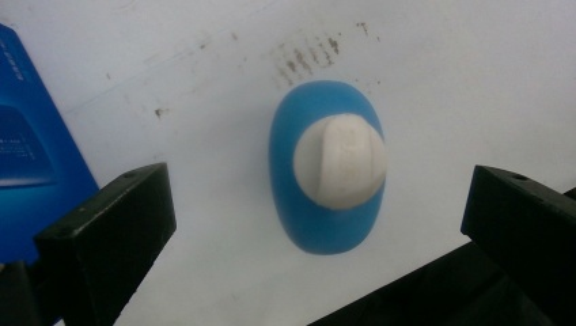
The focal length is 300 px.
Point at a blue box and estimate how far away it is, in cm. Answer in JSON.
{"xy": [46, 179], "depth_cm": 22.8}
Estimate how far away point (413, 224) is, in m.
0.30
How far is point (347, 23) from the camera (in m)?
0.28
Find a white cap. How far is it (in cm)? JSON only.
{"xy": [341, 152], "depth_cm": 9.2}
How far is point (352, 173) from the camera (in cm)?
9.4
